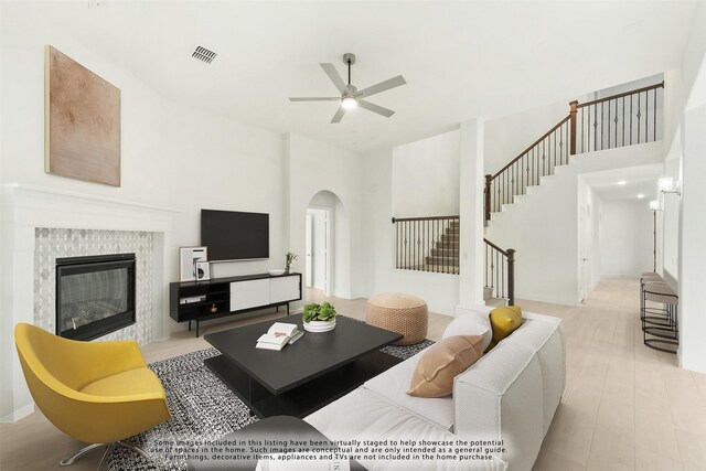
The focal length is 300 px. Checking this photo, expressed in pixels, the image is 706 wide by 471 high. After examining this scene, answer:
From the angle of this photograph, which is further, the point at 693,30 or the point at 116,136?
the point at 116,136

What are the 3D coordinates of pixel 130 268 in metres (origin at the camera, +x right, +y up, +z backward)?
(-2.63, -0.39, -3.54)

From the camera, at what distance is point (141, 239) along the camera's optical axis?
371 cm

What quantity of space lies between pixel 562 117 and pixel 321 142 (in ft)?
19.3

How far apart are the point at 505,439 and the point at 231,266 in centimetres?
431

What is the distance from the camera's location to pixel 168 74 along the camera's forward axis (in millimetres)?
3361

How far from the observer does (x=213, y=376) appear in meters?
2.76

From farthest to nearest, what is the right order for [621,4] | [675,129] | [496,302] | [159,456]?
[496,302] → [675,129] → [621,4] → [159,456]

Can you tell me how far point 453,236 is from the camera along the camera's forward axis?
7.08 metres

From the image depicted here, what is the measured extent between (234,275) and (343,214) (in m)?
2.68

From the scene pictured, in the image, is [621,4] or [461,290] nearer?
[621,4]

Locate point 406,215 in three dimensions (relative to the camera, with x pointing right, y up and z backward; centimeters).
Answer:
(121, 45, -678)

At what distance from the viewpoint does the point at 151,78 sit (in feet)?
11.4

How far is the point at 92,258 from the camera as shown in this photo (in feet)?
9.78

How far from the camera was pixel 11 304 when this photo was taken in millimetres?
2189

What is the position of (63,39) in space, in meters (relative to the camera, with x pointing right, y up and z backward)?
(-2.58, 1.75, -2.66)

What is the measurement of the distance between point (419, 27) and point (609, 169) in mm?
4869

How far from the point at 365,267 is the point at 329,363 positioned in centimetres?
450

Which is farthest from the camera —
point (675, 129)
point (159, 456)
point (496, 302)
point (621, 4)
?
point (496, 302)

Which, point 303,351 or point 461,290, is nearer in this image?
point 303,351

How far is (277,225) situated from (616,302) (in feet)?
21.9

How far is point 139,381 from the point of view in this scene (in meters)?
1.99

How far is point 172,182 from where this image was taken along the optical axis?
4062 millimetres
